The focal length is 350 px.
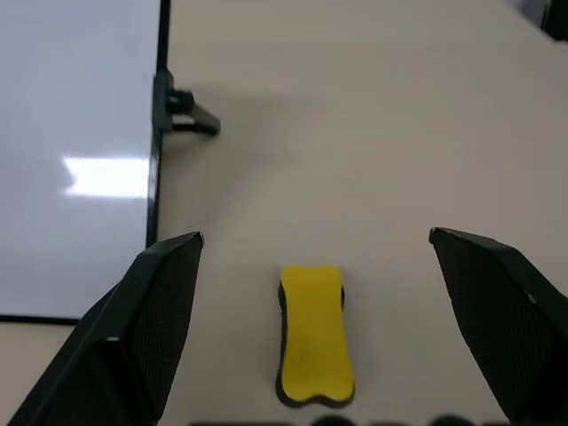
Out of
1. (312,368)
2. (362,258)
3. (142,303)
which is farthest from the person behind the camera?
(362,258)

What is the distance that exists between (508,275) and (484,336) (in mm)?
17

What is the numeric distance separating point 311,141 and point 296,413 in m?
0.208

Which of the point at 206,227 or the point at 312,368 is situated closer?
the point at 312,368

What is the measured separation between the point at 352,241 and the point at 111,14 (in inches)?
8.14

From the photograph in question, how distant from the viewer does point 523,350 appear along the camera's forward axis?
0.066 m

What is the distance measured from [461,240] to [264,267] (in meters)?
0.152

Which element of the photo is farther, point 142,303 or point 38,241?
point 38,241

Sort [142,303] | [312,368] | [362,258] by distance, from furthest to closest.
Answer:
[362,258] → [312,368] → [142,303]

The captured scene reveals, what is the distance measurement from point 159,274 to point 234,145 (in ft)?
0.767

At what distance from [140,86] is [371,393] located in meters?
0.212

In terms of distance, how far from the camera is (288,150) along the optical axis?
295 mm

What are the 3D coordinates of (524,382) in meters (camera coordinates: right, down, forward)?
(0.046, 0.032, 0.065)

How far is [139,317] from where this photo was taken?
2.45 inches

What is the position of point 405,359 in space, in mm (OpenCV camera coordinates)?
(67, 79, 185)

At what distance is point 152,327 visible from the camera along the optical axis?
6.7 centimetres

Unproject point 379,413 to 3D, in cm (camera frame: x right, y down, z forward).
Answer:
(4.9, 9.9, 17.1)

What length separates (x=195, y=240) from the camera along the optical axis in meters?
0.098

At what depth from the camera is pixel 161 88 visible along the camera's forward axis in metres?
0.203

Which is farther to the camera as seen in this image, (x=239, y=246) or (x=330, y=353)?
(x=239, y=246)

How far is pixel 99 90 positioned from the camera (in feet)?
0.672

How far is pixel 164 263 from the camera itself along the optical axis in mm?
75

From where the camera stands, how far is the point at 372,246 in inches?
9.29
